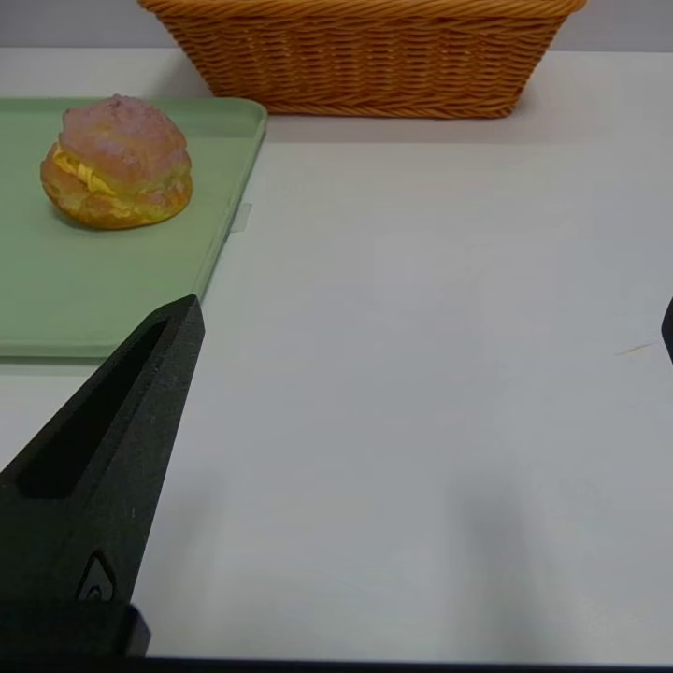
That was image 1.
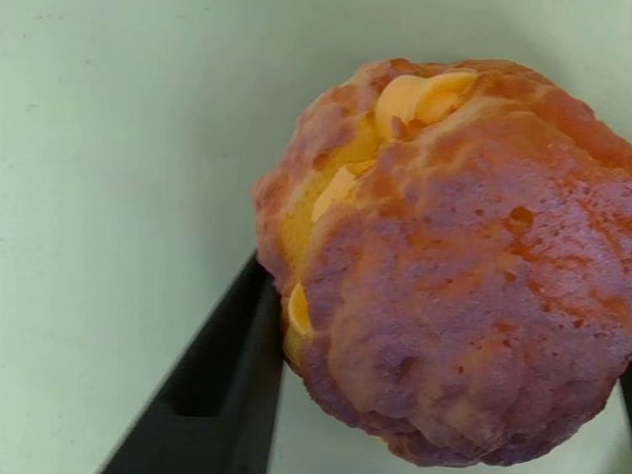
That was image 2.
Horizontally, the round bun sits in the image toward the right.
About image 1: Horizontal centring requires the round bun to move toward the right.
